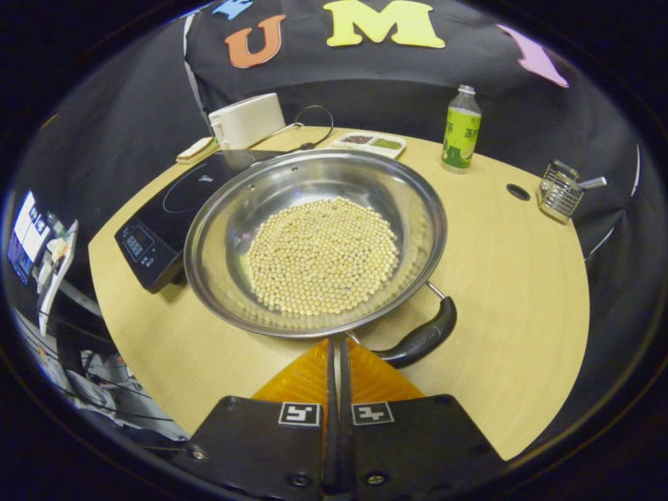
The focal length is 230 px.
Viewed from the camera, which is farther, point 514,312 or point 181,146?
point 181,146

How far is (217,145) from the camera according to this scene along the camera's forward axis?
58.1 centimetres

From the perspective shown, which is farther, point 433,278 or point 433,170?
point 433,170

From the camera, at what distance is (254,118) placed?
496 millimetres

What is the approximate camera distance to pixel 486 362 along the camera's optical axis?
0.157m

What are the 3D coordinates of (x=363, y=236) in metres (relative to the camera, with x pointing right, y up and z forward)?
(0.034, 0.018, 0.254)

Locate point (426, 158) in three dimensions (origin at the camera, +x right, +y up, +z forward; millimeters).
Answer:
(201, 229, 420)

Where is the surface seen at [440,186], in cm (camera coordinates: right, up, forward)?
(18.9, 13.1, 35.0)

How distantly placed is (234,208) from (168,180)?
18.80 inches

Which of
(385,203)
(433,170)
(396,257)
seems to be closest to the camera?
(396,257)

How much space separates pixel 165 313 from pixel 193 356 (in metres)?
0.091

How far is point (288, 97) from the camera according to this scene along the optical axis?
1.968 ft

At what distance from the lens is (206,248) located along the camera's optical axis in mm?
217

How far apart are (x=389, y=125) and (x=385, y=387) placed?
2.376 ft

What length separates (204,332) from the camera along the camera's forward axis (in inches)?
8.48

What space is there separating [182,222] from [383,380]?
33.7cm

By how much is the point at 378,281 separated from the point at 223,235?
0.189m

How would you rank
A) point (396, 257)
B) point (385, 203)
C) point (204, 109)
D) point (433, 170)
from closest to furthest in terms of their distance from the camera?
point (396, 257)
point (385, 203)
point (433, 170)
point (204, 109)

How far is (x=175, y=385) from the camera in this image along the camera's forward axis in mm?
166

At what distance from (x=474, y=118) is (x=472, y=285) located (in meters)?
0.321

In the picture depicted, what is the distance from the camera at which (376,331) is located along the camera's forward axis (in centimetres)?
20.2

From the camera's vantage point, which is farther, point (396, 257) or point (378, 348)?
point (396, 257)

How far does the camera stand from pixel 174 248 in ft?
0.799
